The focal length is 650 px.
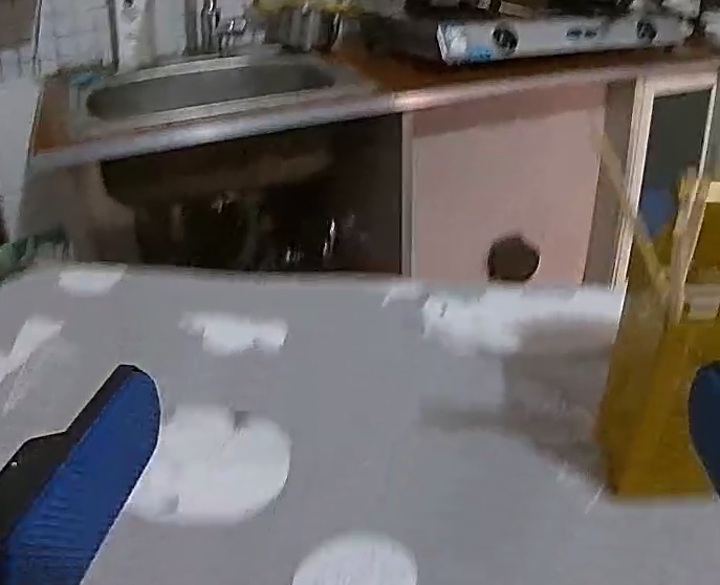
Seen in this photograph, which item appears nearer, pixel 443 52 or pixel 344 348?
pixel 344 348

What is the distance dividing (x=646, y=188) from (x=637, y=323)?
1283mm

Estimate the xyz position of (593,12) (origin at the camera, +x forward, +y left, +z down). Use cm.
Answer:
(132.3, -53.7, -63.8)

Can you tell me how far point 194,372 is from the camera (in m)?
0.441

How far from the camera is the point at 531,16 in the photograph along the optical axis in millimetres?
1257

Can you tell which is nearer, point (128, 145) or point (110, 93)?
point (128, 145)

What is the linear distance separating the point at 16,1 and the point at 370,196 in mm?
904

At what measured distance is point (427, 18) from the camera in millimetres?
1174

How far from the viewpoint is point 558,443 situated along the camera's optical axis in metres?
0.380

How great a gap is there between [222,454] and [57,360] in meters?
0.158

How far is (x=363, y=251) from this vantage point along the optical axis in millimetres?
1369

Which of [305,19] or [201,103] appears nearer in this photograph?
[201,103]

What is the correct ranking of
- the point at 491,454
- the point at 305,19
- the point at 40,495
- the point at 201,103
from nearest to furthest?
the point at 40,495, the point at 491,454, the point at 201,103, the point at 305,19

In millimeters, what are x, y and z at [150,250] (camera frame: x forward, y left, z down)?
(1586, 532, -95)

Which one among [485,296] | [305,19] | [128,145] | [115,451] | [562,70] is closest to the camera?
[115,451]

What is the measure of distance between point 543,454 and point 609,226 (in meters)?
1.243

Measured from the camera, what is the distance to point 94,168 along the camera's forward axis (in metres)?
1.036

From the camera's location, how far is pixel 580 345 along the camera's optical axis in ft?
1.496

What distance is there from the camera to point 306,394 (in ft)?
1.403

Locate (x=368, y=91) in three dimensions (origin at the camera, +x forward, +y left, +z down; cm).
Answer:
(105.1, -1.2, -33.5)

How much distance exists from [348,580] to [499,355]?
0.206 m

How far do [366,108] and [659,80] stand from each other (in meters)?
0.740

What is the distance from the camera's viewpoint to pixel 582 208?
1.467 metres
